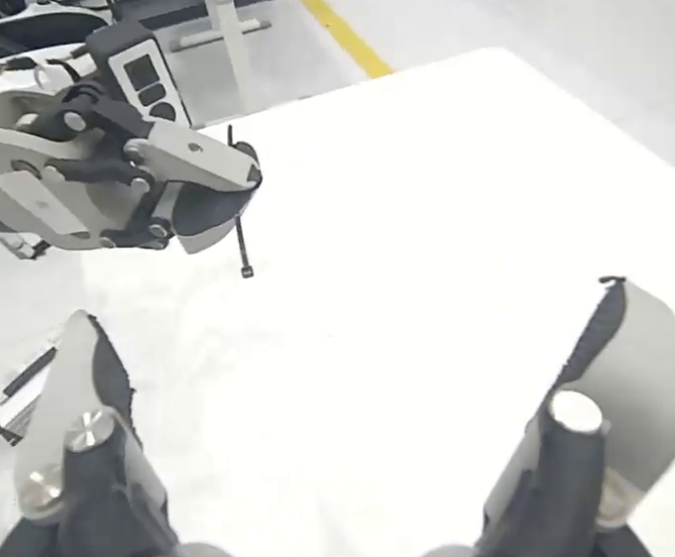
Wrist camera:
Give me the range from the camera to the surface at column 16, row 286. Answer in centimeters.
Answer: The surface at column 16, row 286 sits about 136.1 centimeters away.
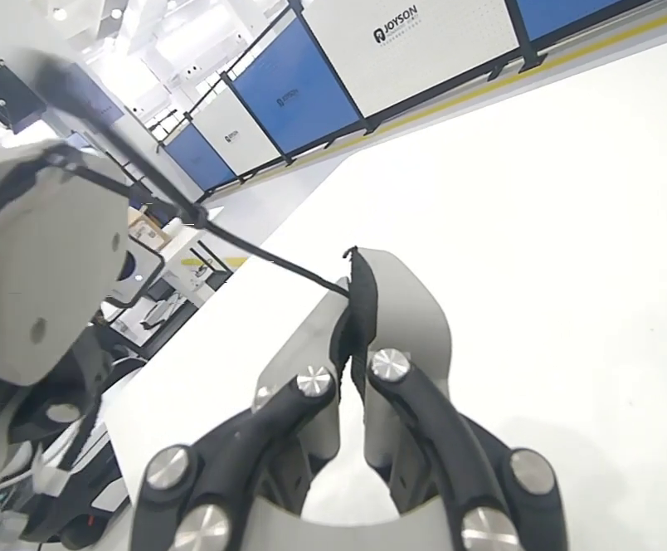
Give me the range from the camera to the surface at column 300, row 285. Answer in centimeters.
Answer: The surface at column 300, row 285 sits about 42.7 centimeters away.
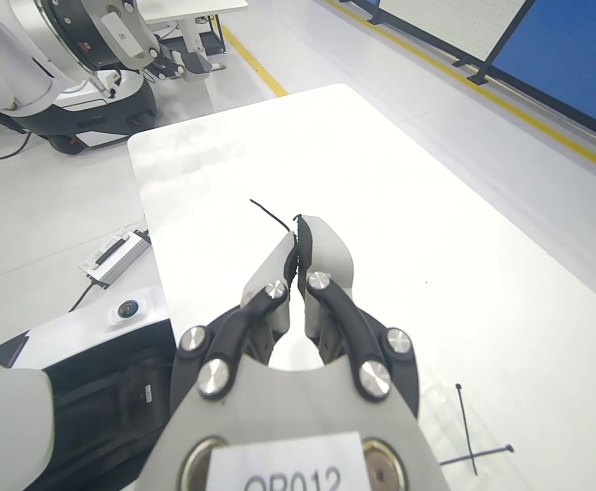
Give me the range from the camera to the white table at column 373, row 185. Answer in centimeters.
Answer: The white table at column 373, row 185 sits about 42.0 centimeters away.
